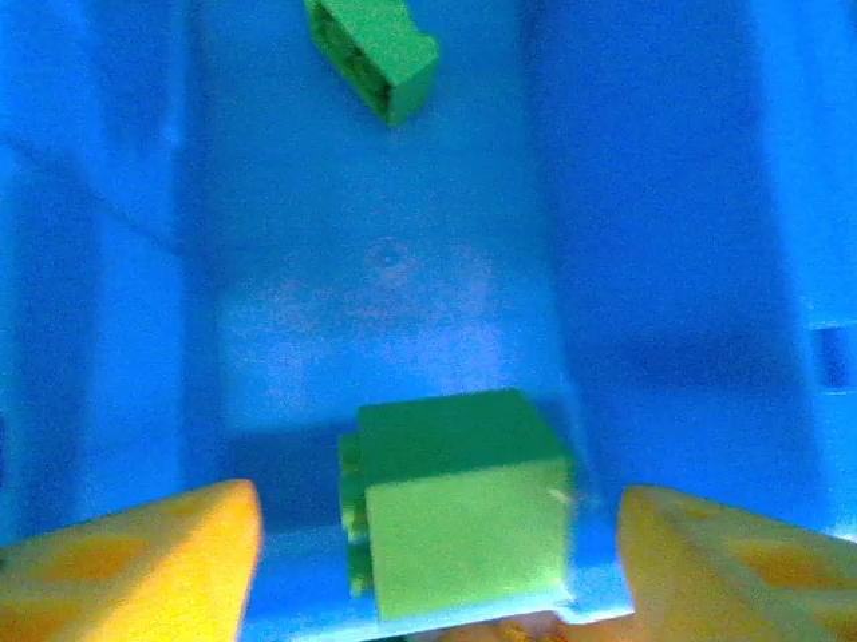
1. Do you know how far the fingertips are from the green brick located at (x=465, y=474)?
Around 14 mm, I'd say.
